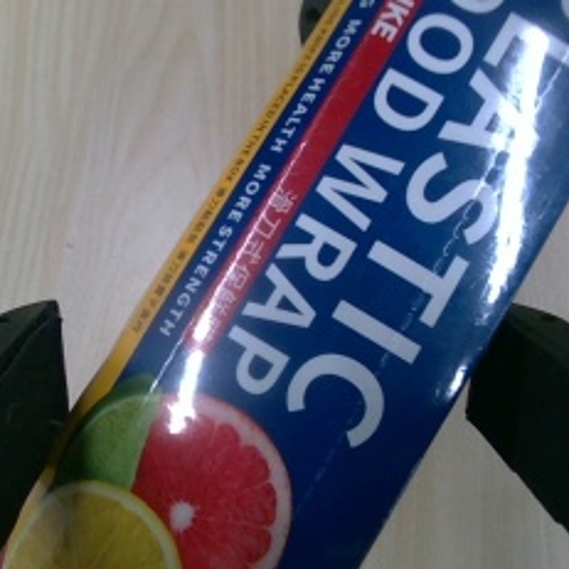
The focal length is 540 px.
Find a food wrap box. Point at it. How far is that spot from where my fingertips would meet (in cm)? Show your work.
Where the fingertips would meet: pixel (262, 331), depth: about 11.4 cm
Food wrap box: pixel (264, 402), depth: about 7.9 cm
Ahead = object depth - fingertip depth = 7.9 - 11.4 = -3.5 cm
Right of the fingertips: about -0.3 cm
Down from the fingertips: about 0.8 cm
Total distance = sqrt(ahead^2 + right^2 + down^2) = sqrt((-3.5)^2 + (-0.3)^2 + 0.8^2) = 3.6 cm
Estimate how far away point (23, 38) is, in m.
0.253
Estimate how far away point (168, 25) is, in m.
0.247
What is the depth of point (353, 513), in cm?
7.8
